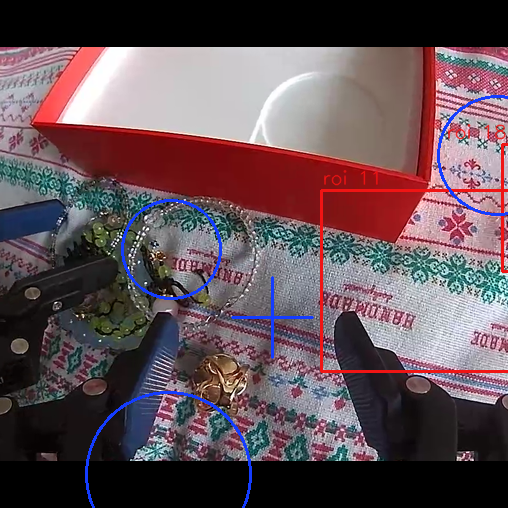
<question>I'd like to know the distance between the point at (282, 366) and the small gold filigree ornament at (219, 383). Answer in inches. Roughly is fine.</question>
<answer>1 inch</answer>
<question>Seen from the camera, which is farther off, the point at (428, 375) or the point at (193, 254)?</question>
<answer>the point at (193, 254)</answer>
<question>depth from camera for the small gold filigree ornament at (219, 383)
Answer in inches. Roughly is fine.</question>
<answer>6 inches</answer>
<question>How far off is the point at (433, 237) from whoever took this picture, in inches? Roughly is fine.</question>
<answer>5 inches</answer>
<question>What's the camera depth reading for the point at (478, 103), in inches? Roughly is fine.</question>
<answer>6 inches</answer>
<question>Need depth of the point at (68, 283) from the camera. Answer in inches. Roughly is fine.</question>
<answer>5 inches</answer>
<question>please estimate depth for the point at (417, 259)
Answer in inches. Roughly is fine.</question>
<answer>5 inches</answer>
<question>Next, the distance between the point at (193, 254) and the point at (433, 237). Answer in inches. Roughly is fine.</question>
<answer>4 inches</answer>
